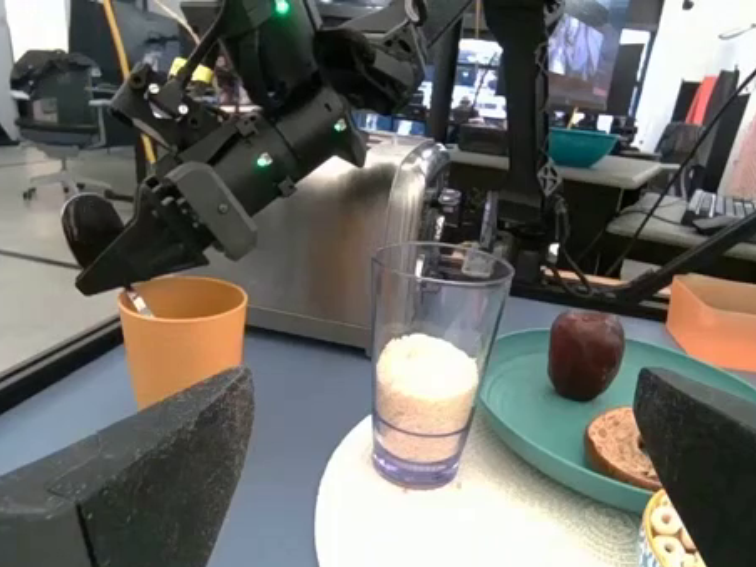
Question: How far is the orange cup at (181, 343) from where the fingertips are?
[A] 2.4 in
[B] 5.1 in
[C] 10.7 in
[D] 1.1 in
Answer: [C]

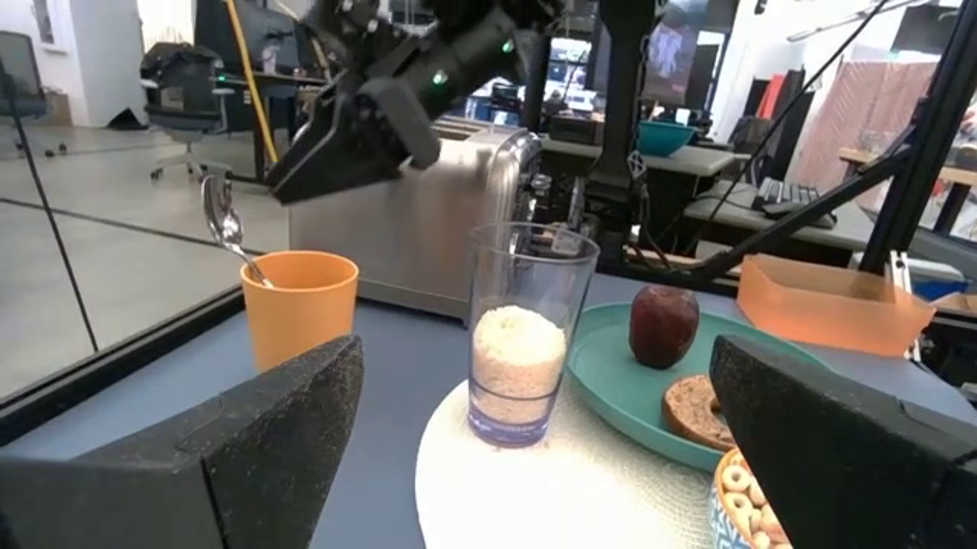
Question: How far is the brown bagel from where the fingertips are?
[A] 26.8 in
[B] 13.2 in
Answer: [B]

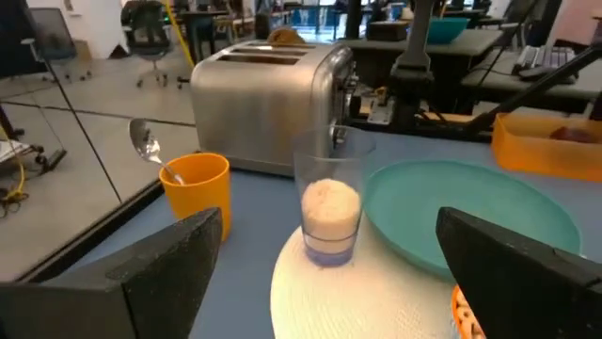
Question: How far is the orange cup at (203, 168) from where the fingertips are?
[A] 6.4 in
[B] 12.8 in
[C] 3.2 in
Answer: [B]

